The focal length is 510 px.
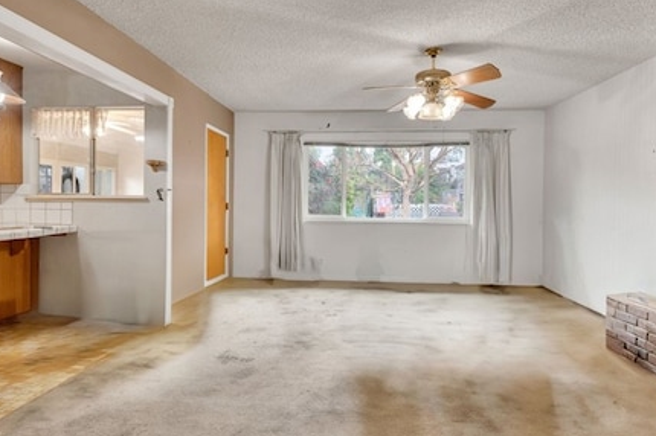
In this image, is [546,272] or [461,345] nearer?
[461,345]

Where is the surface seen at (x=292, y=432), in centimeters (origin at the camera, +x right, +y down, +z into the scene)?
(-18, 104, 241)

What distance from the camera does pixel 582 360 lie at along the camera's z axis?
12.3ft

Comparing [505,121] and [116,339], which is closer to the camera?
[116,339]

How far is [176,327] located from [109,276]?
0.81m

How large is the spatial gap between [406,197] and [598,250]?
2551 millimetres

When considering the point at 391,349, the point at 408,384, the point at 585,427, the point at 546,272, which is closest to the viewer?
the point at 585,427

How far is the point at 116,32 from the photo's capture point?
3702 millimetres

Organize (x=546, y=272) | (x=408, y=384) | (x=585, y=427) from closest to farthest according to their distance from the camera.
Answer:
(x=585, y=427)
(x=408, y=384)
(x=546, y=272)

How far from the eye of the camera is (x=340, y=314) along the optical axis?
16.5ft

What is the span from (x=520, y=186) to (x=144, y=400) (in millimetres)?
5885

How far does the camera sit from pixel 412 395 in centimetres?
294

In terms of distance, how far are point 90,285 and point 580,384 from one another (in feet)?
13.1

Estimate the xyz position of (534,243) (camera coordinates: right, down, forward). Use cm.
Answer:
(278, 35, 714)

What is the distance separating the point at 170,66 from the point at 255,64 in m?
0.83

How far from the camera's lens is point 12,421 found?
2351mm

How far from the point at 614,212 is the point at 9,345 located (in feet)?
18.3

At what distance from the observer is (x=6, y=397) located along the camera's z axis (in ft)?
8.75

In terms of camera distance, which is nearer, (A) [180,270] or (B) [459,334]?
(B) [459,334]

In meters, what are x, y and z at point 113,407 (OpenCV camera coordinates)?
(-1.15, 1.02, 2.58)

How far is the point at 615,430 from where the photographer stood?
2590 millimetres

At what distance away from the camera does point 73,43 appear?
3137mm

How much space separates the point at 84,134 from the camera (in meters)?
4.57
